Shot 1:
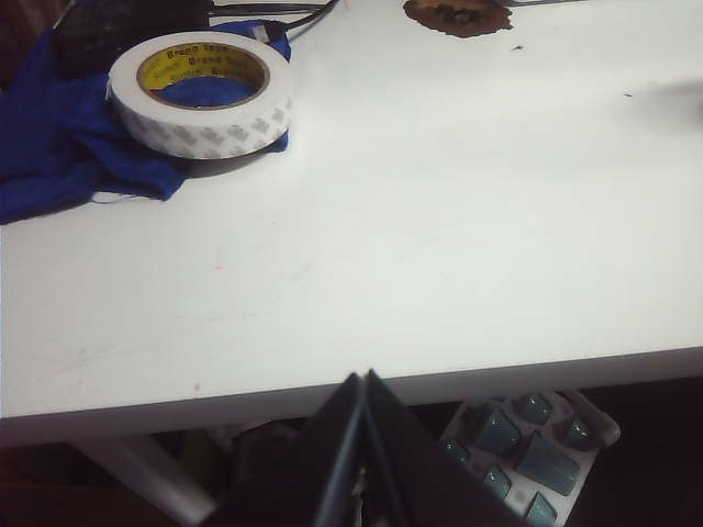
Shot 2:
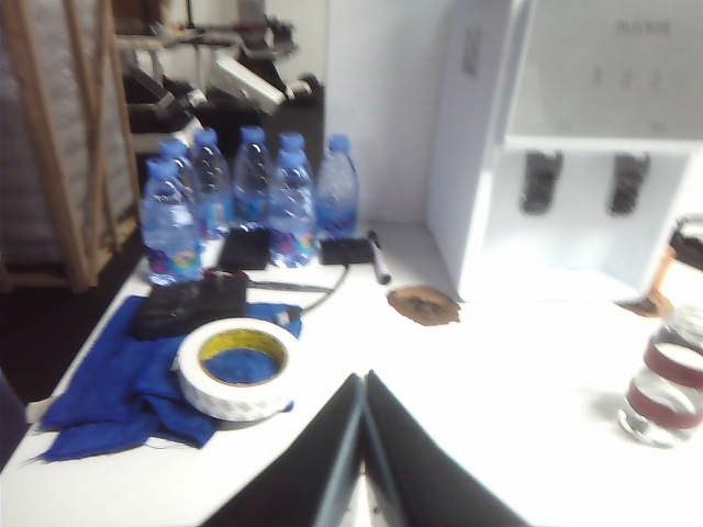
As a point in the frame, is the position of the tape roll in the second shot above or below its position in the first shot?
below

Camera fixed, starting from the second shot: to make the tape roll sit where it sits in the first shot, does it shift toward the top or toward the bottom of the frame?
toward the top

